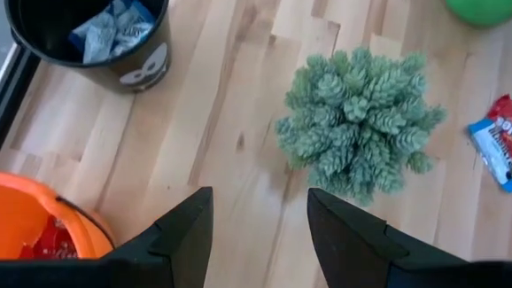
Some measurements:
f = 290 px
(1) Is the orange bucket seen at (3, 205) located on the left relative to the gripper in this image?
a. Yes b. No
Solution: a
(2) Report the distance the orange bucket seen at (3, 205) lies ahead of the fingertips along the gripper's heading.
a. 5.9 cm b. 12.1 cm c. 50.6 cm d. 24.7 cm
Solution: b
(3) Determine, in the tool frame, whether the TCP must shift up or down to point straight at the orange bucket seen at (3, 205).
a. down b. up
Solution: a
